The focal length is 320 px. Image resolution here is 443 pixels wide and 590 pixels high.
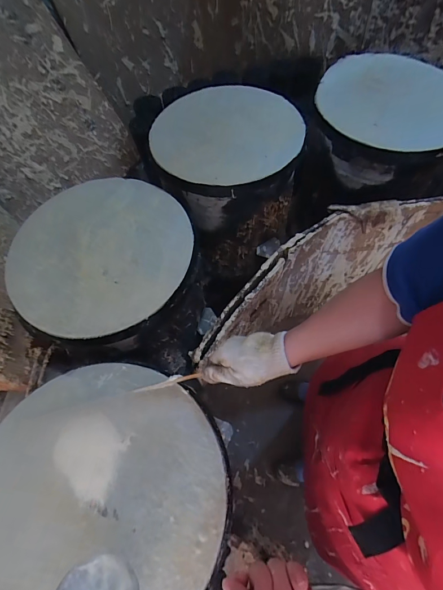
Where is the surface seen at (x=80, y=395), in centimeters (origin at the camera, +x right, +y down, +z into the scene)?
(-23.4, 16.7, 52.8)

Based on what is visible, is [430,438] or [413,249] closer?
[430,438]

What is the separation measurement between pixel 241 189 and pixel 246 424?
97.1 cm

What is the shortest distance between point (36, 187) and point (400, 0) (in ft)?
5.22

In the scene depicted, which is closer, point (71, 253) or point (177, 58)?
point (71, 253)

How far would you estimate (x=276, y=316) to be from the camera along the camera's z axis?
52.27 inches

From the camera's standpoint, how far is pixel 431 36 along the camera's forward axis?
4.009ft

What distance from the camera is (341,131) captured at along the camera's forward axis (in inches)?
32.41

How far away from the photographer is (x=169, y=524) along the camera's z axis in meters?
0.45

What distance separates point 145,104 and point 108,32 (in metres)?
0.42

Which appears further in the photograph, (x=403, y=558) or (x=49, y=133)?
(x=49, y=133)

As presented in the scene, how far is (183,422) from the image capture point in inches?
20.06

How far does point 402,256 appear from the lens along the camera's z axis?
35.8 centimetres

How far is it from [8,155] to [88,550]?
1.22 metres

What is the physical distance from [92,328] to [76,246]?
186 mm

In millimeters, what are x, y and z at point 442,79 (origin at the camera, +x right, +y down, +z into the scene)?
(590, -577, 858)

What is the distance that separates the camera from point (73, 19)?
110.1 cm

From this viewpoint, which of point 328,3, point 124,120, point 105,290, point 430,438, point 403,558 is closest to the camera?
point 430,438

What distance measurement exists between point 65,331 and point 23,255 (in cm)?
21.1

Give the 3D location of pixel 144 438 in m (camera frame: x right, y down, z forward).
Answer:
(-0.118, 0.221, 0.492)

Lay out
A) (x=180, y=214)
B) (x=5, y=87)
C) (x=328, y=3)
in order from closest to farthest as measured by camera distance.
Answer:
(x=180, y=214) < (x=5, y=87) < (x=328, y=3)

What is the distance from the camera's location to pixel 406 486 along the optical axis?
0.25m

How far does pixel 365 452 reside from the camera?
1.232ft
